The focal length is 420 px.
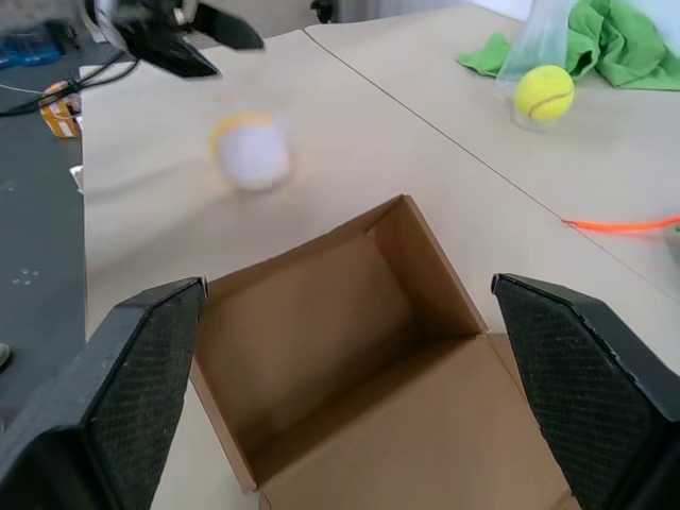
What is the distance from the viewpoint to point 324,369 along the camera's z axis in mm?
262

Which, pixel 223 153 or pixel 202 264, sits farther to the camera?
pixel 223 153

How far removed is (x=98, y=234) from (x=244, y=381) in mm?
222

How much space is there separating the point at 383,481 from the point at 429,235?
128 millimetres

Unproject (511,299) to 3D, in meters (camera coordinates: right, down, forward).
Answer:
(0.040, 0.010, 0.096)

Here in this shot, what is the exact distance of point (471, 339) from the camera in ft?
0.677

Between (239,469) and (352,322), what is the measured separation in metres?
0.128

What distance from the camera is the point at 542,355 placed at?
82 millimetres

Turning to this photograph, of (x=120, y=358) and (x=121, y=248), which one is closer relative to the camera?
(x=120, y=358)

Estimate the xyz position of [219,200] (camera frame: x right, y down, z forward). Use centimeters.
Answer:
(-11.1, -5.1, 39.9)

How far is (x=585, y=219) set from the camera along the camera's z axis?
0.361 meters

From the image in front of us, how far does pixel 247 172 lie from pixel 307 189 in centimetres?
7.0

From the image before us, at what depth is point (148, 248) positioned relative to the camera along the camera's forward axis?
356mm

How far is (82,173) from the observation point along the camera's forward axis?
0.447 m

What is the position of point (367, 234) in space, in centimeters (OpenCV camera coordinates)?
(2.2, -1.4, 29.7)

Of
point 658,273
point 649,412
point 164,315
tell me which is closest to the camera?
point 649,412

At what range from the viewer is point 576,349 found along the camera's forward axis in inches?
2.78

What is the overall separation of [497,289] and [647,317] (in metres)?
0.253

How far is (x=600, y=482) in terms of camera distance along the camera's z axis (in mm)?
65

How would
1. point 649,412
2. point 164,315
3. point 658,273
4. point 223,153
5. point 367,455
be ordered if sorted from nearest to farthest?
point 649,412
point 164,315
point 367,455
point 658,273
point 223,153

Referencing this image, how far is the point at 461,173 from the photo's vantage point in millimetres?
418

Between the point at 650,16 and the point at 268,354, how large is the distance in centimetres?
68.7

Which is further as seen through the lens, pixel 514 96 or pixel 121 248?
pixel 514 96
